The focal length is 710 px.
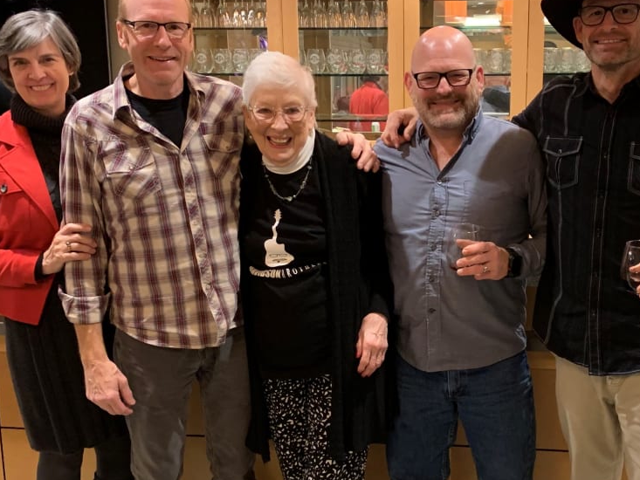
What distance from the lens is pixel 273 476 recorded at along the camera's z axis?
7.04 feet

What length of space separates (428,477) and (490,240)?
0.61 meters

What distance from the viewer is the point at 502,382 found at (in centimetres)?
167

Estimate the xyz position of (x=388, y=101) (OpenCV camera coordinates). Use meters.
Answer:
(0.40, -0.81, 4.10)

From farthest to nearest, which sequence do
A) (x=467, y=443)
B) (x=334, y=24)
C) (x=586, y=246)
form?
(x=334, y=24), (x=467, y=443), (x=586, y=246)

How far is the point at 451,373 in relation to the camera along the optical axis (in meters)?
1.67

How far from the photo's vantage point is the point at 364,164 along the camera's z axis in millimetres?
1665

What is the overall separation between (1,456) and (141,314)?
103 centimetres

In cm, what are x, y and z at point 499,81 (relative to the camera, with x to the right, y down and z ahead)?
(103, -91, 398)

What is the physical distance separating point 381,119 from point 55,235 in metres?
2.74

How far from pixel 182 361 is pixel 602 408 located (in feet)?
3.25

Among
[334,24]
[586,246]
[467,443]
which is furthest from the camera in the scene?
[334,24]

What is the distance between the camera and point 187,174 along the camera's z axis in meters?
1.61

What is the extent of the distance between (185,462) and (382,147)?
118cm

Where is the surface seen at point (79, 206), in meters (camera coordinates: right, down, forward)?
(-0.54, -0.08, 1.62)

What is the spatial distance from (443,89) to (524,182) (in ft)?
0.95

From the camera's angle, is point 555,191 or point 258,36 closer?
point 555,191

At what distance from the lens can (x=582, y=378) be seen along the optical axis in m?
1.61

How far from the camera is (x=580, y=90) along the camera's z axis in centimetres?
159

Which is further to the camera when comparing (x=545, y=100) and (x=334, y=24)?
(x=334, y=24)

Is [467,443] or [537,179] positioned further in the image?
[467,443]

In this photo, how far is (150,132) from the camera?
1.59m

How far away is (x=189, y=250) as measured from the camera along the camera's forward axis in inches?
64.3
